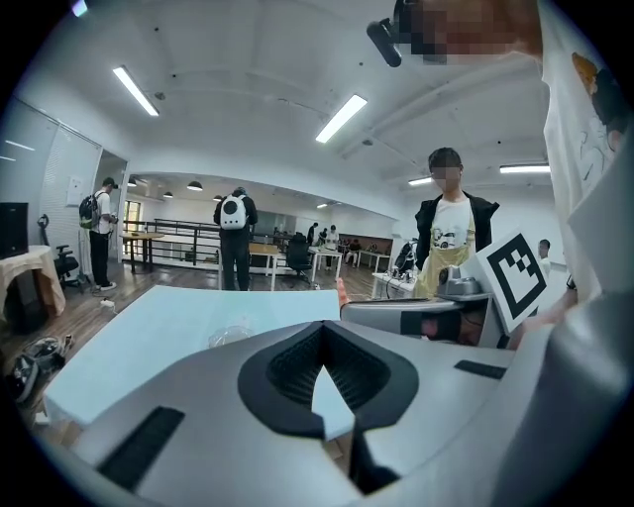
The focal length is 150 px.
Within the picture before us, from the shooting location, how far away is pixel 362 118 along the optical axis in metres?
2.174

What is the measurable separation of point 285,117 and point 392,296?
366.5 cm

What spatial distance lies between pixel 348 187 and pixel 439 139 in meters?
2.438

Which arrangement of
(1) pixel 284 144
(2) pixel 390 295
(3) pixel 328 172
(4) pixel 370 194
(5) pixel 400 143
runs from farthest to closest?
(4) pixel 370 194
(3) pixel 328 172
(1) pixel 284 144
(5) pixel 400 143
(2) pixel 390 295

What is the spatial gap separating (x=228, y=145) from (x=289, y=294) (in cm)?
346.8

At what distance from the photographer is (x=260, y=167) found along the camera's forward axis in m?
2.888

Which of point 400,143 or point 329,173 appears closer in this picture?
point 400,143

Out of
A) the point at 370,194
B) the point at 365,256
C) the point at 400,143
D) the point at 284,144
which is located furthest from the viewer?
the point at 365,256

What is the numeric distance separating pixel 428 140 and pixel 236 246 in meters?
3.946

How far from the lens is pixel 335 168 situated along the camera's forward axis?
359.8 cm

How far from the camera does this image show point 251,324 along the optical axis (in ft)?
1.785

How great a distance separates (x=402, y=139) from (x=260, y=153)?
3.041 meters

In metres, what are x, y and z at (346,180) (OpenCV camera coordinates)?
(0.747, -1.926, 3.790)

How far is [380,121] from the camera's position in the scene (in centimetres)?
210.4

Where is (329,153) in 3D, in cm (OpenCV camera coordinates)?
(27.6, -250.7, 342.6)

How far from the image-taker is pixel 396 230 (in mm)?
5075

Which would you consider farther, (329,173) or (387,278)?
(329,173)

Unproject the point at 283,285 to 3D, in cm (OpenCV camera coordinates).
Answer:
(-66.7, 65.3, 278.9)

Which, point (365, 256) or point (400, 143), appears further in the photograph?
point (365, 256)

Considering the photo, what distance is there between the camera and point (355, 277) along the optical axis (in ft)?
13.720

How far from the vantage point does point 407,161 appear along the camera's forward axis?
3.090 metres

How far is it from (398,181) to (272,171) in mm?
3771

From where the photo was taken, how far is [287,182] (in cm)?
319.2
